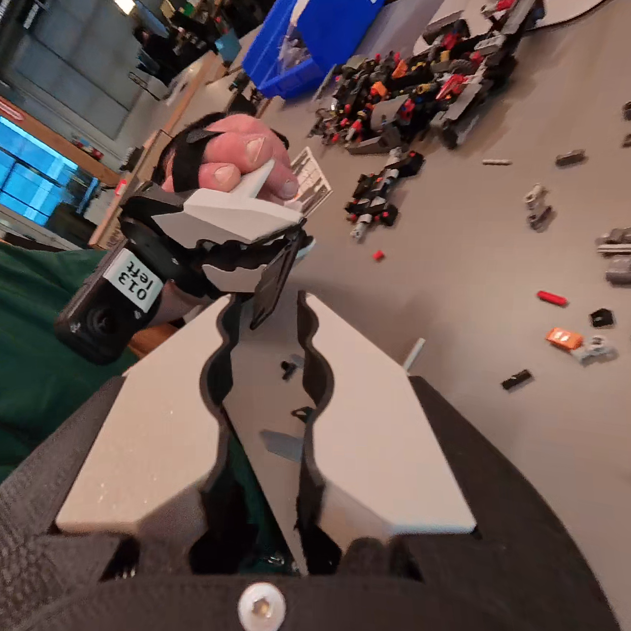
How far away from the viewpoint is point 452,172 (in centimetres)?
36.9

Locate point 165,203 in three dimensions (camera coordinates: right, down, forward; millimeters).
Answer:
(-79, -57, 199)

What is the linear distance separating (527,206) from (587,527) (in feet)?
0.655

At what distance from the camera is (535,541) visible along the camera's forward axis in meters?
0.064

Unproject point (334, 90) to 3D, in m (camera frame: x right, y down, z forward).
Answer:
(0.019, -0.299, 0.555)

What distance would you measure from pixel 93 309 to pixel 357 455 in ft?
0.738

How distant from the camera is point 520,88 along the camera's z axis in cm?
36.2

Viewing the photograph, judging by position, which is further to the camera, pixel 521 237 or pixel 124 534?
pixel 521 237

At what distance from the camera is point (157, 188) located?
210mm

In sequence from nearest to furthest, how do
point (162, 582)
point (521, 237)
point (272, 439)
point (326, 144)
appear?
point (162, 582) → point (521, 237) → point (272, 439) → point (326, 144)

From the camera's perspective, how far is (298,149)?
0.634 metres

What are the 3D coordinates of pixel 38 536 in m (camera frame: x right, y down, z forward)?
(-0.043, 0.034, 0.054)

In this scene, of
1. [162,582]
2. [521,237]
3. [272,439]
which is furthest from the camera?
[272,439]

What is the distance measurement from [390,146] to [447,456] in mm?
419

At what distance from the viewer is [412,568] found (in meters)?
0.061

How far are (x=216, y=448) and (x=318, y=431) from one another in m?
0.020

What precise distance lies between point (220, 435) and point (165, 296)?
37.7cm

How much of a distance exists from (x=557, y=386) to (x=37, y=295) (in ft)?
1.408

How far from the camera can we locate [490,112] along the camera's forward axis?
0.371m

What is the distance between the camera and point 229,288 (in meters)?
0.245

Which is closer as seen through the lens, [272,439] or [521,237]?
[521,237]

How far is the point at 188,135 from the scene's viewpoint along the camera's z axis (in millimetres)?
220
